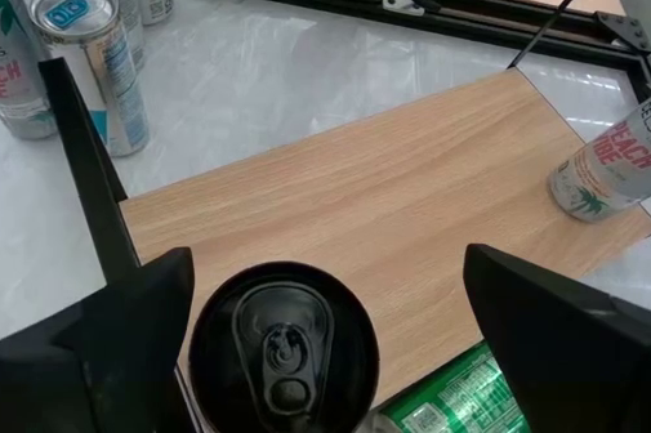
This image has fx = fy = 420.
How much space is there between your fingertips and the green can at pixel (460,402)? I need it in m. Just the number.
0.212
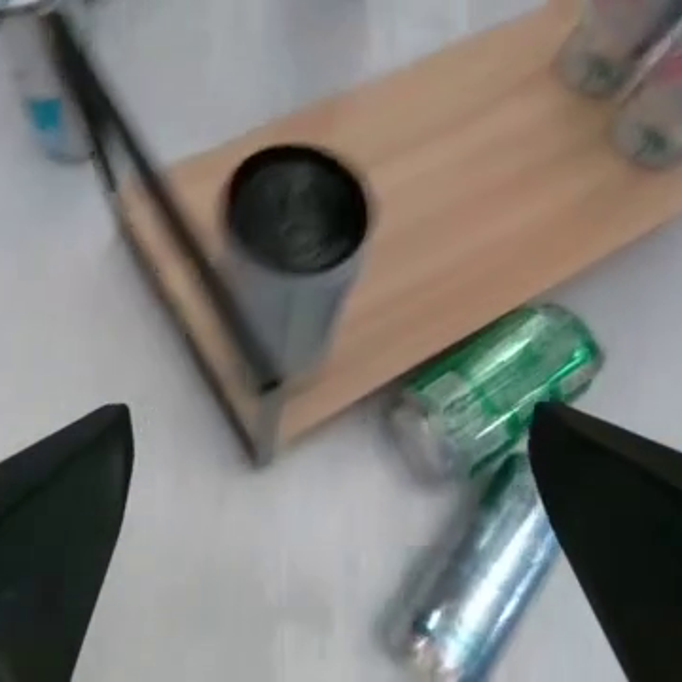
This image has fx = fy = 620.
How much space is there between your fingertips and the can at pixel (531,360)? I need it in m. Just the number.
0.286
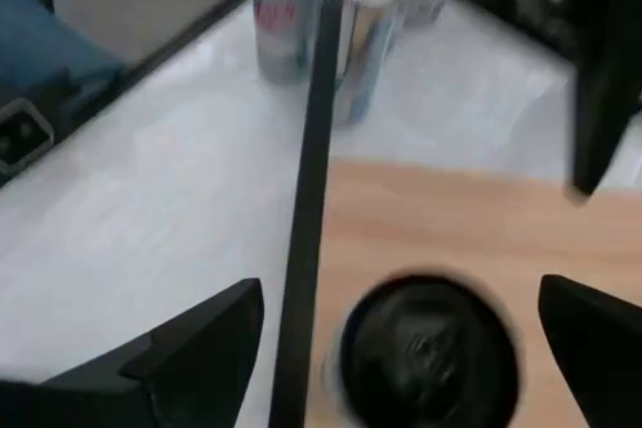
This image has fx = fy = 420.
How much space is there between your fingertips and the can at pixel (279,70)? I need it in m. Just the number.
0.334
